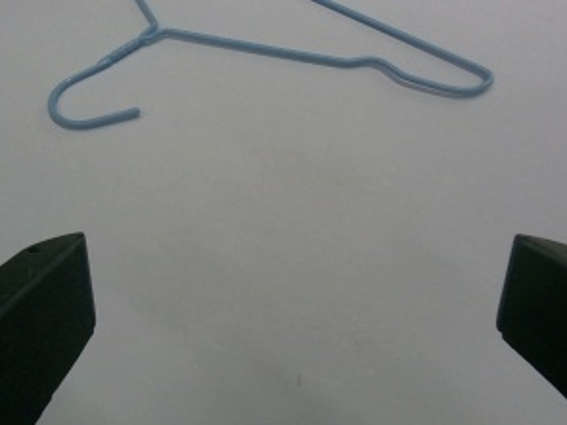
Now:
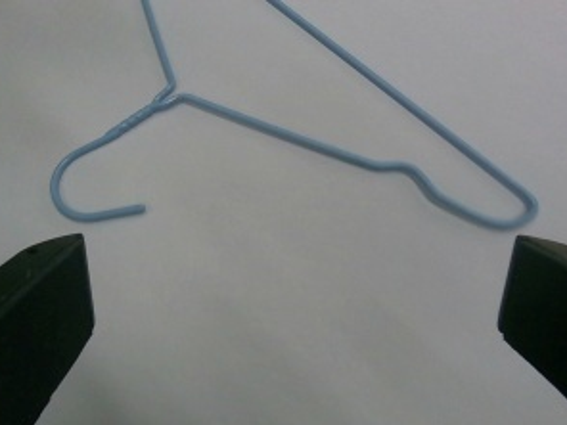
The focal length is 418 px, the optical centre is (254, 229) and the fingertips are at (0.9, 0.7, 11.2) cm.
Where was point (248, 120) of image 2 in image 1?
[226, 41]
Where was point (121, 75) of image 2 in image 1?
[107, 23]
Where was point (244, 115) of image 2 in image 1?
[222, 38]
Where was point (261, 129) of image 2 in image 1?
[239, 48]
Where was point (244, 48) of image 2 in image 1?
out of view
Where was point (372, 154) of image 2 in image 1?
[341, 53]
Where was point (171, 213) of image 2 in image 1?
[165, 115]
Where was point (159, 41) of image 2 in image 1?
out of view
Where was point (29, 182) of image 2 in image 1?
[27, 107]
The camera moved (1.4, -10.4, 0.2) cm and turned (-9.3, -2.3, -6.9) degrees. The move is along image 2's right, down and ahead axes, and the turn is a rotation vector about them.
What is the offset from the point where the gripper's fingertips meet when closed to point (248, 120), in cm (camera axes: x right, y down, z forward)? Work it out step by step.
Same point in image 1: (226, 41)
Lens distortion: small
Without the rotation = (226, 41) rotated by (9.3, 2.3, 6.9) degrees = (270, -49)
Shift in y = -49 - 120 = -169 px
Pixels from centre = -49 - 229 = -278 px
Depth = (focal length × move down - pixels from centre × move ahead) / shift = (418 × (-10.4) - (-278) × 0.2) / (-169) = (-4347.2 - (-55.6)) / (-169) = -4291.6 / (-169) = 25.4 cm
Right of the camera = (x - centre x) × depth / focal length = (248 - 254) × 25.4 / 418 = -0.4 cm
Down from the camera = (y - centre y) × depth / focal length = (120 - 229) × 25.4 / 418 = -6.6 cm
From the fingertips = (right, down, depth) - fingertips = (-0.4, -6.6, 25.4) - (0.9, 0.7, 11.2) = (-1.3, -7.3, 14.2) cm
Would closing now pinch that exact spot? no
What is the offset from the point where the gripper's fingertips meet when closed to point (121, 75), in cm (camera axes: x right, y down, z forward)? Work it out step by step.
Same point in image 1: (107, 23)
Lens distortion: small
Without the rotation = (107, 23) rotated by (9.3, 2.3, 6.9) degrees = (144, -83)
Shift in y = -83 - 75 = -158 px
Pixels from centre = -83 - 229 = -312 px
Depth = (focal length × move down - pixels from centre × move ahead) / shift = (418 × (-10.4) - (-312) × 0.2) / (-158) = (-4347.2 - (-62.4)) / (-158) = -4284.8 / (-158) = 27.1 cm
Right of the camera = (x - centre x) × depth / focal length = (121 - 254) × 27.1 / 418 = -8.6 cm
Down from the camera = (y - centre y) × depth / focal length = (75 - 229) × 27.1 / 418 = -10.0 cm
From the fingertips = (right, down, depth) - fingertips = (-8.6, -10.0, 27.1) - (0.9, 0.7, 11.2) = (-9.5, -10.7, 15.9) cm
Would closing now pinch that exact spot? no
